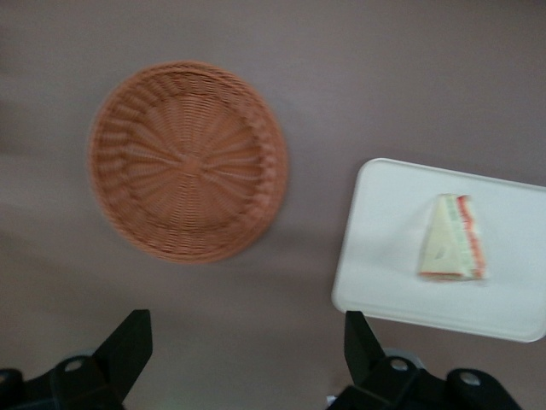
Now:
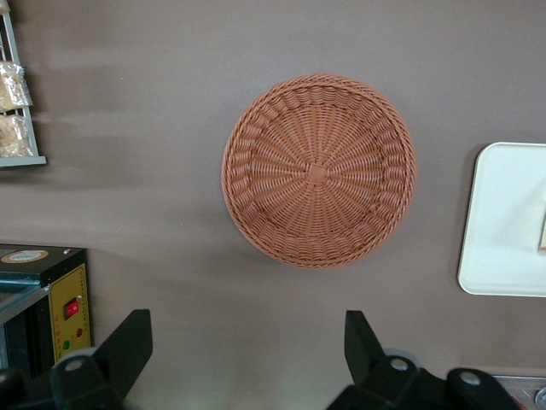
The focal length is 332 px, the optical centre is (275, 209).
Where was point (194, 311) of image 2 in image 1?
[58, 294]
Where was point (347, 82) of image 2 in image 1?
[220, 73]
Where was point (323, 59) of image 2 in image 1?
[212, 50]
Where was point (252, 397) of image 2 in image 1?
hidden
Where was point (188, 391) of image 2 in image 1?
hidden
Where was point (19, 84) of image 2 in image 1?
out of view
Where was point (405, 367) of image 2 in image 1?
on the gripper
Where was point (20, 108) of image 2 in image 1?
out of view
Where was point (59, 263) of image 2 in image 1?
out of view
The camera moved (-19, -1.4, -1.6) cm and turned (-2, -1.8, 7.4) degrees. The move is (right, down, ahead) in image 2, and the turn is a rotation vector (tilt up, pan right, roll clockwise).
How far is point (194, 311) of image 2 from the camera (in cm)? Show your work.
Match in image 1: (58, 294)
Lens distortion: small
With the camera's turn undone = (58, 294) rotated by (2, 1.8, -7.4) degrees = (86, 306)
Shift in x = 86 − 194 = -108 px
Pixels from centre = 86 − 275 = -189 px
Depth = (focal length × move right − pixels from centre × move ahead) ÷ shift = (332 × (-19) − (-189) × (-1.6)) ÷ (-108) = (-6308 − 302.4) ÷ (-108) = -6610.4 ÷ (-108) = 61.2 cm
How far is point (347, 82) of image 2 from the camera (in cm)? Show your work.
Match in image 1: (220, 73)
Lens distortion: small
With the camera's turn undone = (220, 73) rotated by (2, 1.8, -7.4) degrees = (212, 68)
Shift in x = 212 − 347 = -135 px
Pixels from centre = 212 − 275 = -63 px
Depth = (focal length × move right − pixels from centre × move ahead) ÷ shift = (332 × (-19) − (-63) × (-1.6)) ÷ (-135) = (-6308 − 100.8) ÷ (-135) = -6408.8 ÷ (-135) = 47.5 cm
